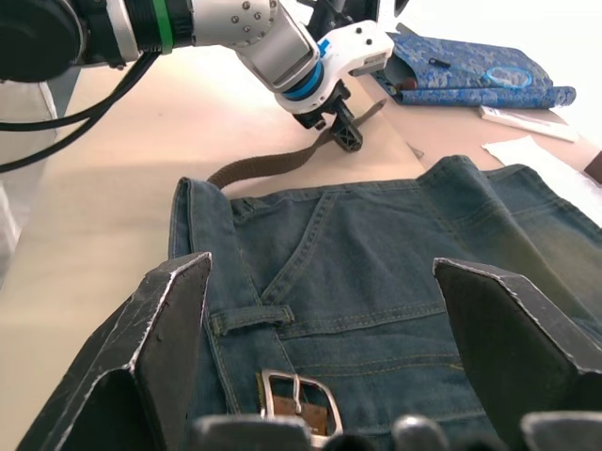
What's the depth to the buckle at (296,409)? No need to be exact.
It's about 19 centimeters away.

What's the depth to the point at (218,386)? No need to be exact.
It's about 20 centimeters away.

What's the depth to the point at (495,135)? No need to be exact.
It's about 55 centimeters away.

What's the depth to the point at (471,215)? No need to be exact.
It's about 36 centimeters away.

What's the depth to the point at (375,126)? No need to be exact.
It's about 49 centimeters away.

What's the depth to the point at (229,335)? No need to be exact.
It's about 22 centimeters away.

